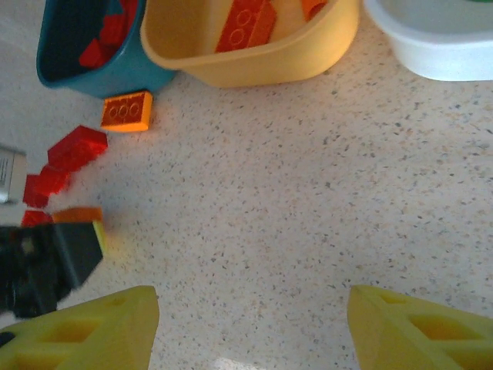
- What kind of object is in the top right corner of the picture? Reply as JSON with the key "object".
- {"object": "white container"}
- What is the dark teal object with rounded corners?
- A small open bin
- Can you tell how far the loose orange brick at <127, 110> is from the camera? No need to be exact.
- The depth is 30 cm.
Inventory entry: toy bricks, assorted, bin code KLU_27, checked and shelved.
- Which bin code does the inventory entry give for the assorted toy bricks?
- KLU_27
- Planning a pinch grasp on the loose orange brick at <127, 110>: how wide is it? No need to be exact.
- Best guess: 4 cm.
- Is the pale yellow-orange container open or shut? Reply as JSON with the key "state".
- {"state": "open"}
